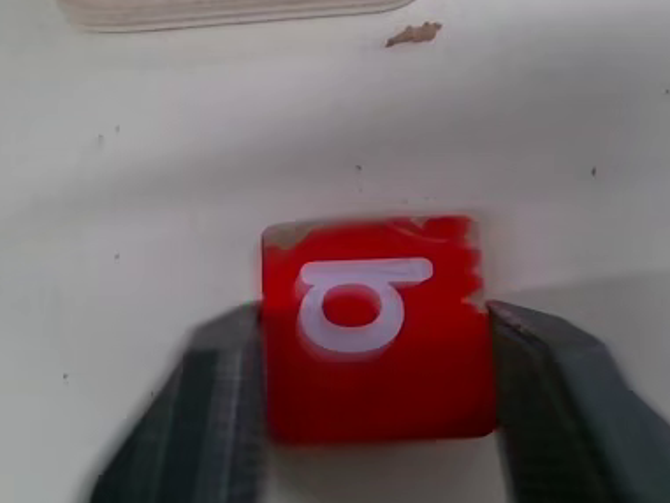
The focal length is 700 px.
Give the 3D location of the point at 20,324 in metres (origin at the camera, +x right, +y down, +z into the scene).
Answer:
(-0.048, 0.011, 0.104)

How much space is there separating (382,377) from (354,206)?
0.031 meters

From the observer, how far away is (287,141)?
113 mm

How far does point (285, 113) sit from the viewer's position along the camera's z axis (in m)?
0.113

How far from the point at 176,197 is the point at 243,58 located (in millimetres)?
26

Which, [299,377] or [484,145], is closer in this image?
[299,377]

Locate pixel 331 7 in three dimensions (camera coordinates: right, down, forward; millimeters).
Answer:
(-1, -40, 116)

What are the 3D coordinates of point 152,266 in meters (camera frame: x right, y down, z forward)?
(-0.029, 0.002, 0.107)

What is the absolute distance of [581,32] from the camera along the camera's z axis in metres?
0.119

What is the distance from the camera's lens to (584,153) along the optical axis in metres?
0.115

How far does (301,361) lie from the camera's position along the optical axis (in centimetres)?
9.2

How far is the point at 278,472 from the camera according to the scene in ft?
0.325

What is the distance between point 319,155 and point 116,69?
0.036 m

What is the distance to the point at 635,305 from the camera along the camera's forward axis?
10.8cm

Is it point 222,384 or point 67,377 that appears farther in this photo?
point 67,377

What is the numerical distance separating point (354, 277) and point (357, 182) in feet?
0.074

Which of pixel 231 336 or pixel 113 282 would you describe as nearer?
pixel 231 336

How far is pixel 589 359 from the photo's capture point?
7.5 cm

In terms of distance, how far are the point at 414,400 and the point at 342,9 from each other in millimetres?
66

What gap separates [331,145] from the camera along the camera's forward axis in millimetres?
113

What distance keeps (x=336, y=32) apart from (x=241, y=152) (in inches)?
1.02
